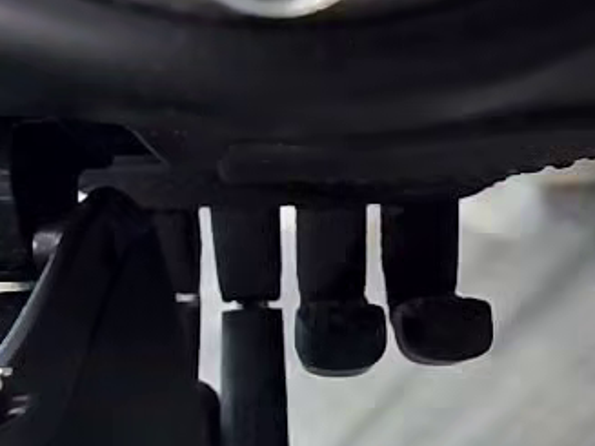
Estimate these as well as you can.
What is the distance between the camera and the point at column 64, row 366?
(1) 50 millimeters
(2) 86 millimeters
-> 1
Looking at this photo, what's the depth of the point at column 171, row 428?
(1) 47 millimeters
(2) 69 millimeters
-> 2
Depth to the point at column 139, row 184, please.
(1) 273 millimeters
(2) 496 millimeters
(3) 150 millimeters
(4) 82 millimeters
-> 4
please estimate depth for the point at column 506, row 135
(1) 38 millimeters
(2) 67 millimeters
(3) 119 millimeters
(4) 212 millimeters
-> 2
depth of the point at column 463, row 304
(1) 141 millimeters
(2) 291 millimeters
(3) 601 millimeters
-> 1
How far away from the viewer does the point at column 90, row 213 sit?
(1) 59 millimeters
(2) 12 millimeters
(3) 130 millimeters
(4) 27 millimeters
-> 1
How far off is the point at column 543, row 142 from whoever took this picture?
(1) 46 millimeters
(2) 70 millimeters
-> 2
